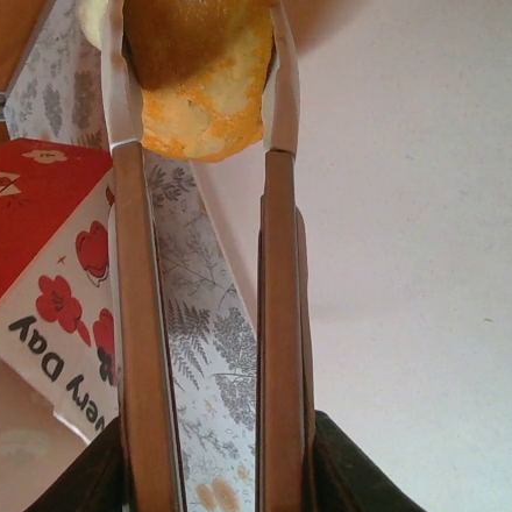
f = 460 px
Up/down to aim the fingers at the bun (camera frame) - up
the bun forward separation from the fingertips along the approach axis - 72 mm
lateral move to align with the bun - left: 5 mm
